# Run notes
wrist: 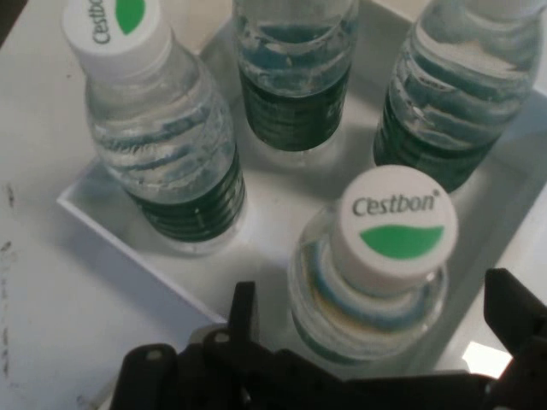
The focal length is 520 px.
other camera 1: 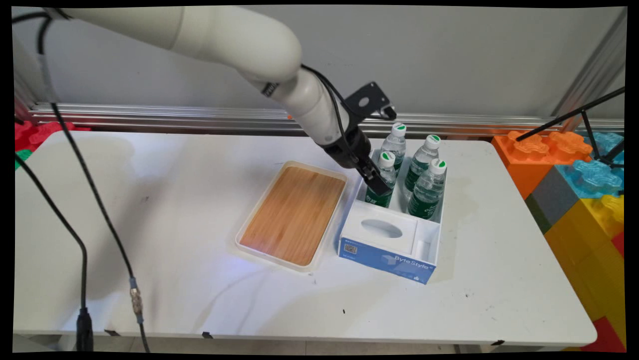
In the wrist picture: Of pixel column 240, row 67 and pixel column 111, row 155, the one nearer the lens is pixel column 111, row 155.
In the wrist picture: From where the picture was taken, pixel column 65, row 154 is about 35.8 centimetres away.
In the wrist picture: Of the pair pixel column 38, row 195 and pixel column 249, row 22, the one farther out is pixel column 38, row 195.
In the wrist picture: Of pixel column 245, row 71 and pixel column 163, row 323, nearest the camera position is pixel column 245, row 71.
